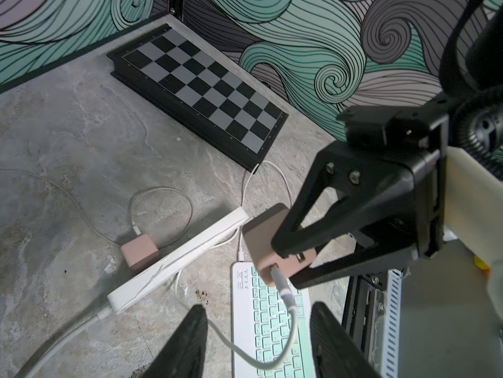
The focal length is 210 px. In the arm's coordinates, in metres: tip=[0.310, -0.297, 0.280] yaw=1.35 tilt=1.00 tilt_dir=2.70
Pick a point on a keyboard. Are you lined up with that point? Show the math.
Keyboard: pixel (261, 317)
Going straight down, the gripper lands at: (199, 314)
Gap right in the image ≈ 0.100 m
Gap up in the image ≈ -0.003 m
Image right, in the arm's axes = (cos(yaw), sin(yaw)) = (cos(1.35), sin(1.35)) = (0.219, 0.976)
Image up, in the arm's axes = (-sin(yaw), cos(yaw)) = (-0.976, 0.219)
Move = gap right × image right + gap up × image up = 0.100 × (0.219, 0.976) + (-0.003) × (-0.976, 0.219) = (0.025, 0.097) m
Target = tip + move = (0.310, -0.297) + (0.025, 0.097) = (0.335, -0.200) m
Distance to move = √(0.025² + 0.097²) = 0.100 m
Lined up (within 0.02 m)? 0.100 ≥ 0.02, so no
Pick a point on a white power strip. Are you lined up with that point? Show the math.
White power strip: pixel (160, 272)
Going straight down, the gripper lands at: (199, 314)
Gap right in the image ≈ -0.064 m
Gap up in the image ≈ 0.050 m
Image right, in the arm's axes = (cos(yaw), sin(yaw)) = (cos(1.35), sin(1.35)) = (0.219, 0.976)
Image up, in the arm's axes = (-sin(yaw), cos(yaw)) = (-0.976, 0.219)
Move = gap right × image right + gap up × image up = -0.064 × (0.219, 0.976) + 0.050 × (-0.976, 0.219) = (-0.063, -0.052) m
Target = tip + move = (0.310, -0.297) + (-0.063, -0.052) = (0.247, -0.349) m
Distance to move = √((-0.063)² + (-0.052)²) = 0.082 m
Lined up (within 0.02 m)? 0.082 ≥ 0.02, so no
